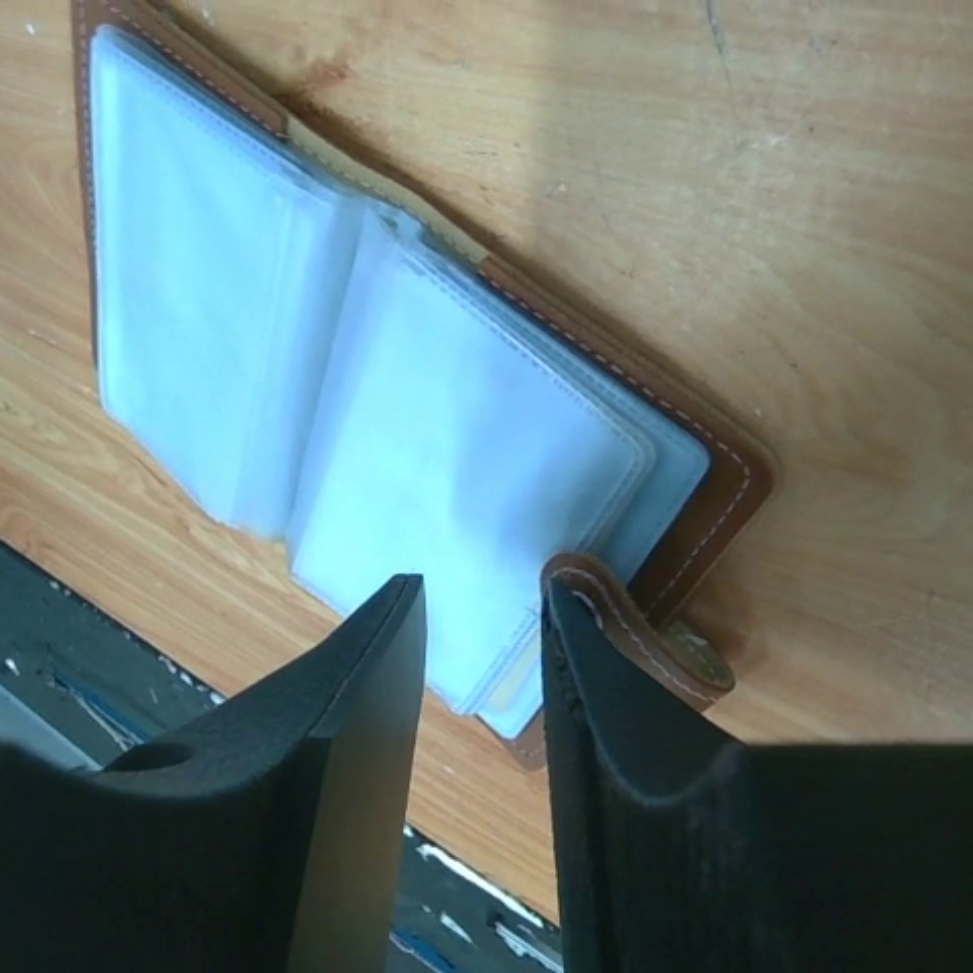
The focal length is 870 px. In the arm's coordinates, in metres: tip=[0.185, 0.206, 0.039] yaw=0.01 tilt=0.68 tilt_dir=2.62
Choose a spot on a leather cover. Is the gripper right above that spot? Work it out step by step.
Leather cover: pixel (641, 607)
Going straight down, the gripper lands at: (522, 557)
Gap right in the image ≈ 0.023 m
Gap up in the image ≈ -0.004 m
Image right, in the arm's axes = (cos(yaw), sin(yaw)) = (cos(0.01), sin(0.01)) = (1.000, 0.010)
Image up, in the arm's axes = (-sin(yaw), cos(yaw)) = (-0.010, 1.000)
Move = gap right · image right + gap up · image up = 0.023 · (1.000, 0.010) + (-0.004) · (-0.010, 1.000) = (0.023, -0.004) m
Goal = tip + move = (0.185, 0.206) + (0.023, -0.004) = (0.208, 0.202) m
Distance to move = √(0.023² + (-0.004)²) = 0.023 m
Lined up (within 0.02 m)? 0.023 ≥ 0.02, so no
